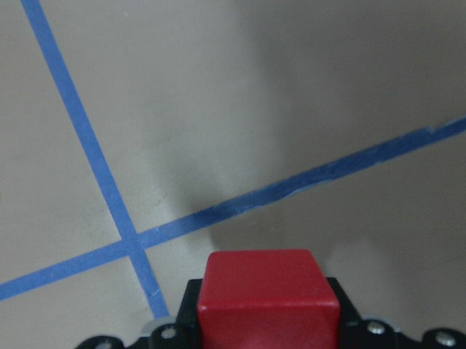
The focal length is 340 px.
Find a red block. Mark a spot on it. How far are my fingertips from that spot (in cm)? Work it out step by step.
Where the fingertips would meet: at (261, 296), depth ≈ 16.0 cm
Red block: at (266, 299), depth ≈ 11.8 cm
Forward = object depth − fingertip depth = 11.8 − 16.0 = -4.2 cm
Right of the fingertips ≈ -0.2 cm
Down from the fingertips ≈ -1.4 cm
Straight-line distance = √(forward² + right² + down²) = √((-4.2)² + (-0.2)² + (-1.4)²) = 4.4 cm
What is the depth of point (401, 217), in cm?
18.6
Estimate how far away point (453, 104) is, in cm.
17.7
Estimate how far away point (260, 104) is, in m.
0.185
